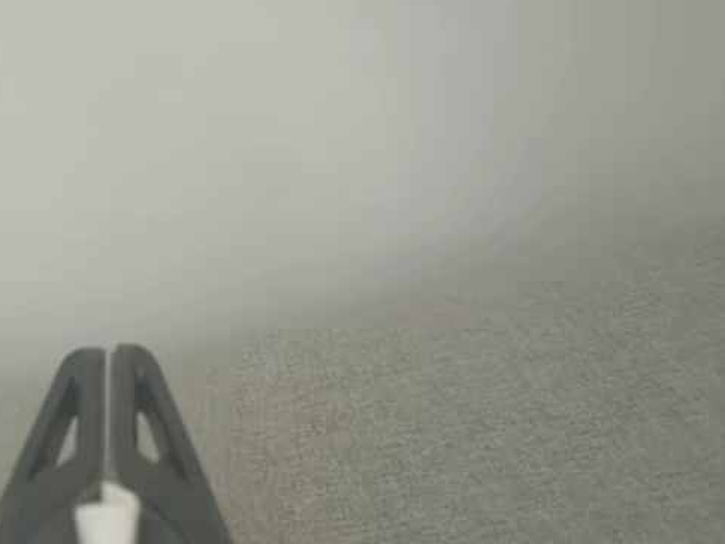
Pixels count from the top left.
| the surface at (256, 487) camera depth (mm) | 213 |
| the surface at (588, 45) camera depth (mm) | 383 |
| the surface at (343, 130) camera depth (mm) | 375 |
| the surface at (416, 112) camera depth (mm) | 380 |
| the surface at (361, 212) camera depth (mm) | 400 |
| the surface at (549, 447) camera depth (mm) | 216 |
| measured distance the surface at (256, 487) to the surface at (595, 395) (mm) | 99 |
